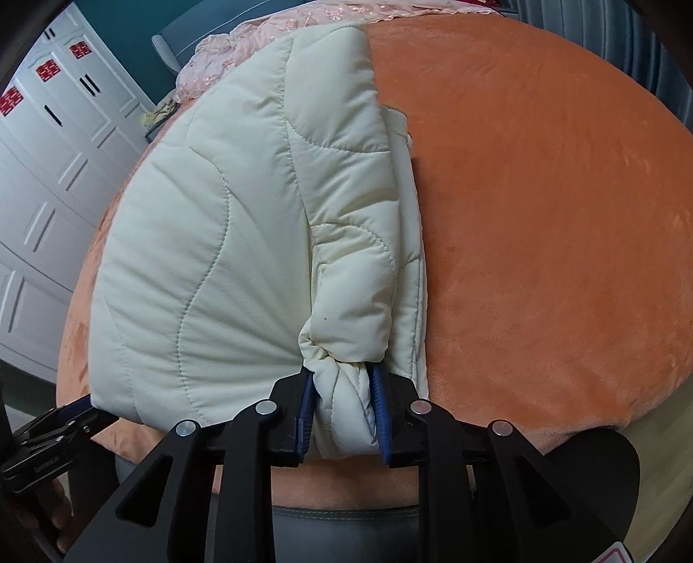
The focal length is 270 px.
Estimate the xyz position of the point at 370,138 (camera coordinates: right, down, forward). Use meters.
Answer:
(0.010, -0.066, 0.103)

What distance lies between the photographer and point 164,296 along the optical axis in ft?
0.357

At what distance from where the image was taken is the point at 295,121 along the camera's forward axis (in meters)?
0.103

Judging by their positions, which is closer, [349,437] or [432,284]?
[349,437]

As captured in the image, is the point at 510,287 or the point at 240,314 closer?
the point at 240,314

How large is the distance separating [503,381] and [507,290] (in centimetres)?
5.6

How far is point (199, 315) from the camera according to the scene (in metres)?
0.108

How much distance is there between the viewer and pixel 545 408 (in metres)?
0.110

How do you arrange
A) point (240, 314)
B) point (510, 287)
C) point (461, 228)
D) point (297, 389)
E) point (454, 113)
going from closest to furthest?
point (297, 389), point (240, 314), point (510, 287), point (461, 228), point (454, 113)

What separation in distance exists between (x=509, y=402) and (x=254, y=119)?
0.660 ft

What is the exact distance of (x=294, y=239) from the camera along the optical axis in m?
0.111

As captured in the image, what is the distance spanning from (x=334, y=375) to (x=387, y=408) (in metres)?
0.026

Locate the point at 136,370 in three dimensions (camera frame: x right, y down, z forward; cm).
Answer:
(-11.4, 4.3, 10.7)

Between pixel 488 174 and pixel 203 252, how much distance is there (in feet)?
0.703

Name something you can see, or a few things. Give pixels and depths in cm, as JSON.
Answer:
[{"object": "garment", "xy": [216, 259], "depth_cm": 10.9}]

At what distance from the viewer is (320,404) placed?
0.094 m

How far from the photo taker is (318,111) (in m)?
0.100

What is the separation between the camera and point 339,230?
0.345 ft
